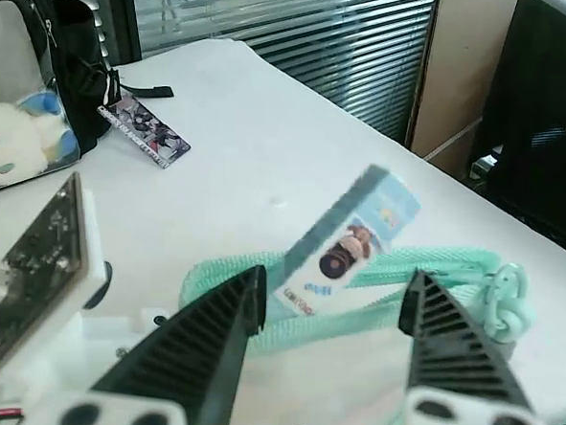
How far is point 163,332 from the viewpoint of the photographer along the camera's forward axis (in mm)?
102

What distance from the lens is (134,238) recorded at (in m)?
0.419

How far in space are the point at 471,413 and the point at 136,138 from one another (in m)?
0.478

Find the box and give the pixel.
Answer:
(347,242)

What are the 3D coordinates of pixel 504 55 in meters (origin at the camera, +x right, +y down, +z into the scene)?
(0.664, -0.473, 1.282)

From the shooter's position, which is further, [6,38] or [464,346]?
[6,38]

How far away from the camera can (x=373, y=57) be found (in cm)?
107.9

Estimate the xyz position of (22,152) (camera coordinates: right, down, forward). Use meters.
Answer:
(-0.253, -0.058, 0.427)

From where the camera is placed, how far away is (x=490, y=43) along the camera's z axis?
3.966ft

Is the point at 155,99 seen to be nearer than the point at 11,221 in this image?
No

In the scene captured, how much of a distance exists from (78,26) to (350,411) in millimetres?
434

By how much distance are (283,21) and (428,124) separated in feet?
1.831

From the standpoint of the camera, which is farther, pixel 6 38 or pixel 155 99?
pixel 155 99

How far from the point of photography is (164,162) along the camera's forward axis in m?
0.491

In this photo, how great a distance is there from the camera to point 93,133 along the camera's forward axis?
49.5 centimetres

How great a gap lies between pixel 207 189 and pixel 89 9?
22.3cm

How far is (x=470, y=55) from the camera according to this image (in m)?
1.162

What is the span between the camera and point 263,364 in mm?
339
